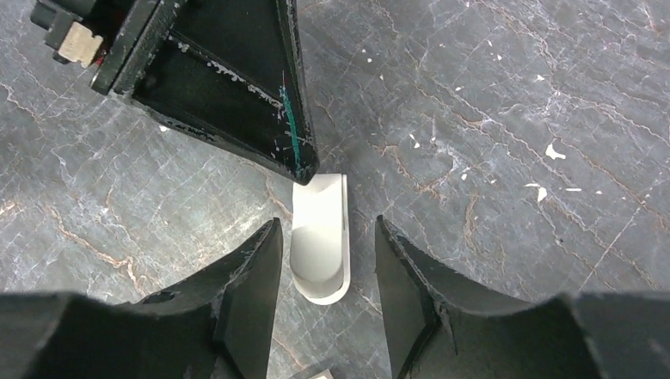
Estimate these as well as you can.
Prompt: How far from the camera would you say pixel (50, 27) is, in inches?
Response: ~3.4 inches

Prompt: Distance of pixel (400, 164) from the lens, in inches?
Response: ~8.3 inches

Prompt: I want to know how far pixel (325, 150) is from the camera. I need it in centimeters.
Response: ~21.5 centimeters

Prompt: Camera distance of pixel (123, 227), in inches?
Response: ~8.3 inches

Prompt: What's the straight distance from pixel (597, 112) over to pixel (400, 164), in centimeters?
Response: ~11.6 centimeters

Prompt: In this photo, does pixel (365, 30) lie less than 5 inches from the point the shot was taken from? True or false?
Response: false

